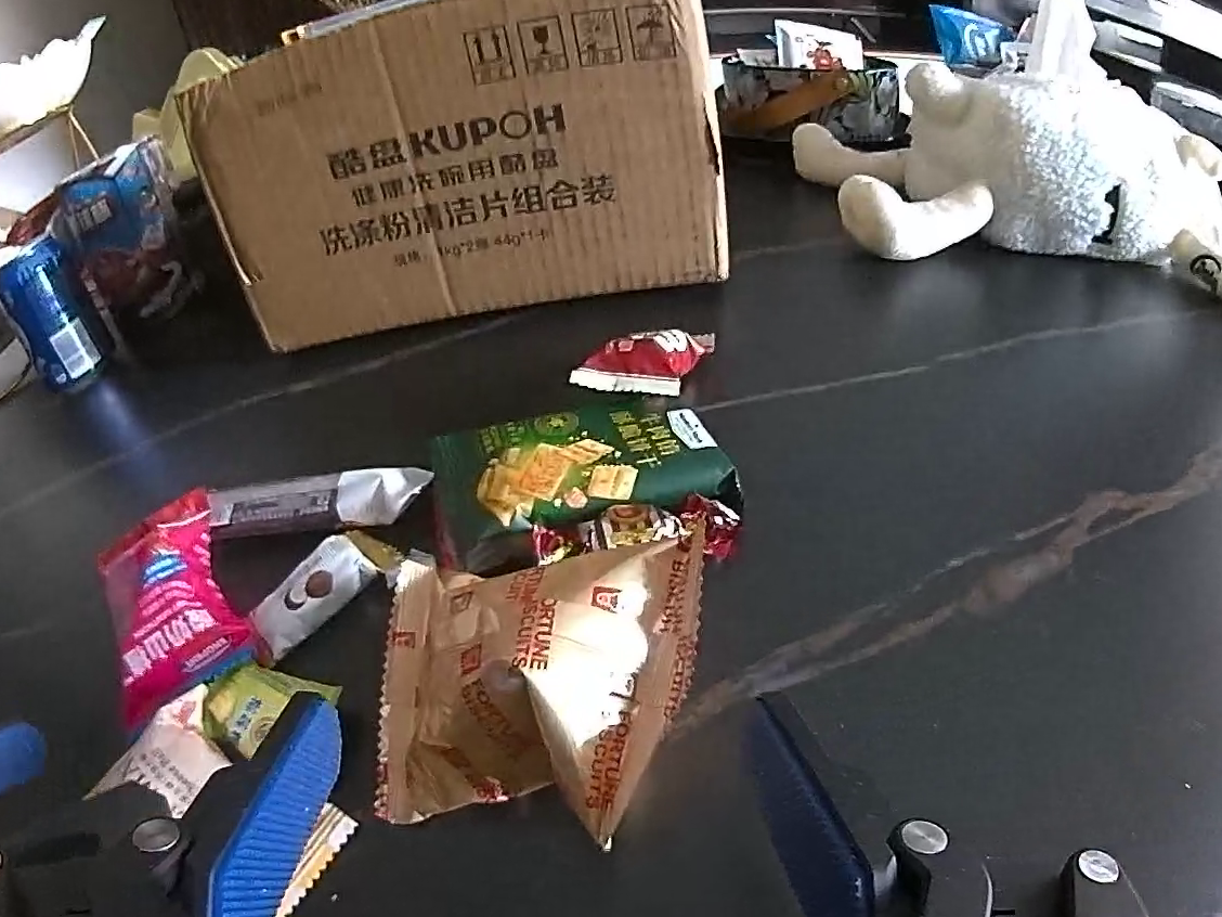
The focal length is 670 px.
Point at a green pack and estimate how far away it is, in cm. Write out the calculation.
Pixel: (557, 467)
Opposite edges: (438, 509), (721, 450)
Apparent span = √((721 - 438)² + (509 - 450)²) = 289 px
Actual span ≈ 8.7 cm
Depth = focal length · actual span / apparent span = 670 · 8.7 / 289 = 20.2 cm
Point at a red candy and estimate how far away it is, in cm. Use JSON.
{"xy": [652, 364], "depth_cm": 21.3}
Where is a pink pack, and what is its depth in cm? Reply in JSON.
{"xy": [178, 629], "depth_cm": 18.0}
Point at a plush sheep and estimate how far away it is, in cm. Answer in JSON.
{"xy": [1038, 164], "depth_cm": 24.0}
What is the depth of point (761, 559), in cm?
18.2
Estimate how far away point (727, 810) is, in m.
0.14
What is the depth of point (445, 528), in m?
0.20
